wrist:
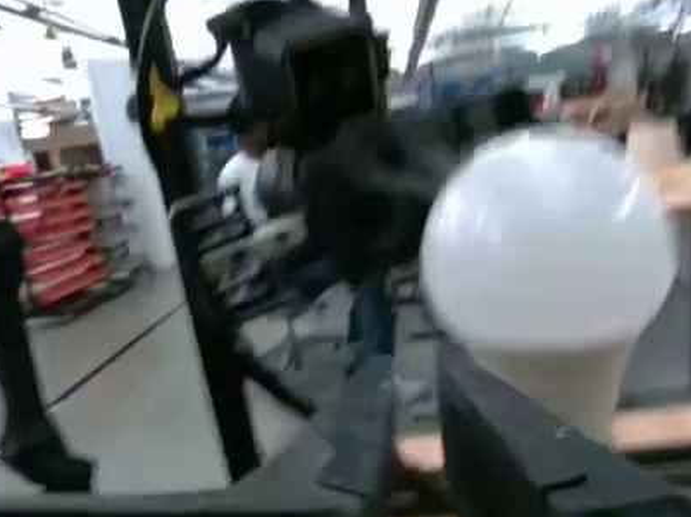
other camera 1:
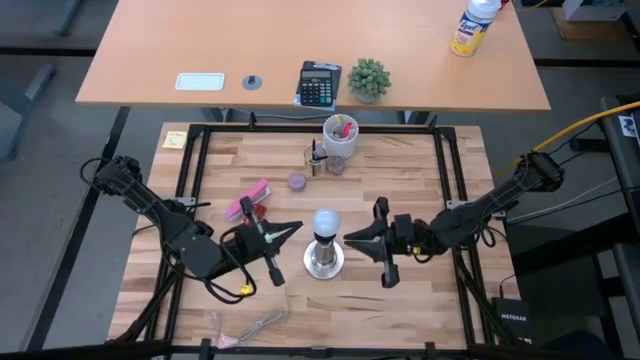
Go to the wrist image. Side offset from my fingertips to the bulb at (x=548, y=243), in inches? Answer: 1 right
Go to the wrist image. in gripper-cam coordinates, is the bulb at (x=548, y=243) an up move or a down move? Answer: up
